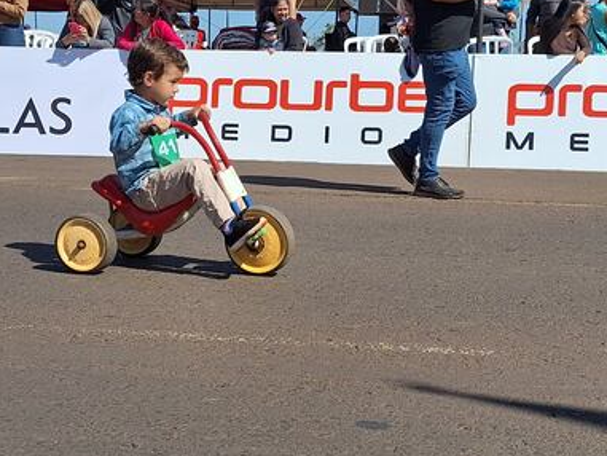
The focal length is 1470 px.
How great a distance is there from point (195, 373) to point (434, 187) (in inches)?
224

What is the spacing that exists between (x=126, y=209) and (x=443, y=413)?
9.49 feet

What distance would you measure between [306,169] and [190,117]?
21.5 feet

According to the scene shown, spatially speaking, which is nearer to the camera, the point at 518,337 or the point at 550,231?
the point at 518,337

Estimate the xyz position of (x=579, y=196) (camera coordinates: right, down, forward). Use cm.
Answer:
(201, -23, 1079)

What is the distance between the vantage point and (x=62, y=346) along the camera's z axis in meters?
5.33

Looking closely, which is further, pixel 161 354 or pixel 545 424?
pixel 161 354

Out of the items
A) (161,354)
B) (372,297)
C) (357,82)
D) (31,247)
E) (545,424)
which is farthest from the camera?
(357,82)

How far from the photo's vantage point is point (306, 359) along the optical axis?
204 inches

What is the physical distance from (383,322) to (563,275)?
62.3 inches

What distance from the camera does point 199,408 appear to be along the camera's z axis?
4471 millimetres

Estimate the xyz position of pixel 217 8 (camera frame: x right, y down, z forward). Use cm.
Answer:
(-183, -466, 3126)

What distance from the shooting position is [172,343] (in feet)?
17.8

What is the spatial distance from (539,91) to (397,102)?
4.37 ft

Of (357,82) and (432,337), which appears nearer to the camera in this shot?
(432,337)

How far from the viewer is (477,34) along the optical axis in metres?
14.5

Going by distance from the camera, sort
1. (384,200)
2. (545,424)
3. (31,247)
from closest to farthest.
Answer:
1. (545,424)
2. (31,247)
3. (384,200)

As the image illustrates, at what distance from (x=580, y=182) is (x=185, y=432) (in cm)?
840

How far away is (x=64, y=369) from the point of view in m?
4.97

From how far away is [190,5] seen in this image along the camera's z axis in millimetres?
30210

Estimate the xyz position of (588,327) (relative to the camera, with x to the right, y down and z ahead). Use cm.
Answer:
(113, 39, 585)

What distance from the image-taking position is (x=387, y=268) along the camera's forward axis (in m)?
7.25

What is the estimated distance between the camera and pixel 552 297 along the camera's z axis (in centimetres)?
653
